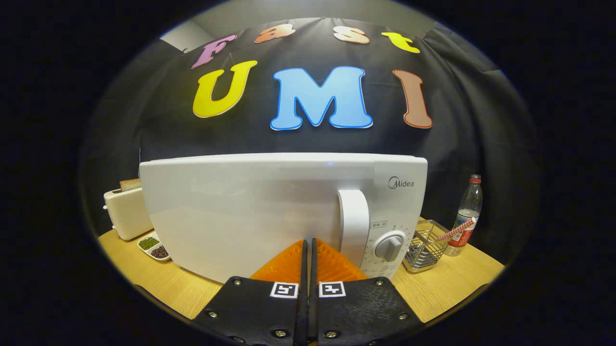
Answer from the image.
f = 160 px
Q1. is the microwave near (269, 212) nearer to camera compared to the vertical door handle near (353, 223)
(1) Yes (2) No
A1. 2

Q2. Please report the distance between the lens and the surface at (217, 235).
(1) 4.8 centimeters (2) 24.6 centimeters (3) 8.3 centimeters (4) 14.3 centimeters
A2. 4

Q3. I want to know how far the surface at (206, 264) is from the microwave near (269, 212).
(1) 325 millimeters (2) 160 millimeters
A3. 2

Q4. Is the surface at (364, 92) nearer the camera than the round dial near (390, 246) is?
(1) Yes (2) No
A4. 2

